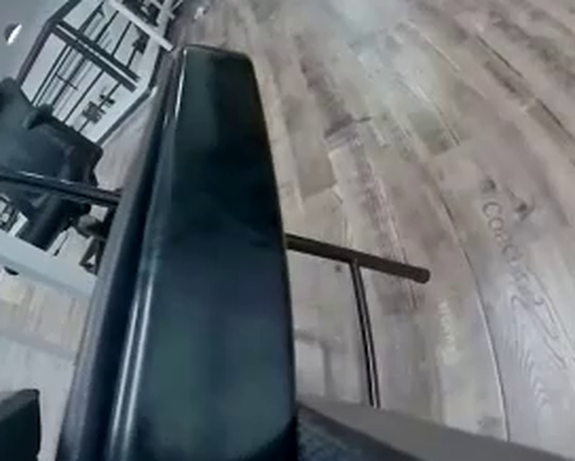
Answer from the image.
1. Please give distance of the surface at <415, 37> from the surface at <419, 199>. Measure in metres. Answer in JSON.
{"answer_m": 0.556}
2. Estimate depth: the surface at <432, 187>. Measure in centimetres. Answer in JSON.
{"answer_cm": 71.2}
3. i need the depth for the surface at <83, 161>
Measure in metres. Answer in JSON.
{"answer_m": 0.972}
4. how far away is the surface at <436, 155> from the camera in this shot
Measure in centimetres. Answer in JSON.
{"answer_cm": 74.0}
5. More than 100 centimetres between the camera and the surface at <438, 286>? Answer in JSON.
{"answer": false}
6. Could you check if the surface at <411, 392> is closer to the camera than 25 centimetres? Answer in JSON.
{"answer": false}
